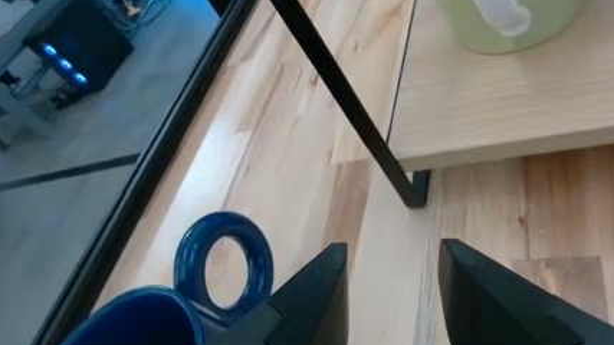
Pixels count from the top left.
Report the depth value at point (468, 117). 9.4in
Report the depth value at point (191, 201). 15.9in
Report the depth value at point (575, 79). 8.6in
Report the depth value at point (327, 285). 3.2in
Report the depth value at point (32, 23). 127.3in
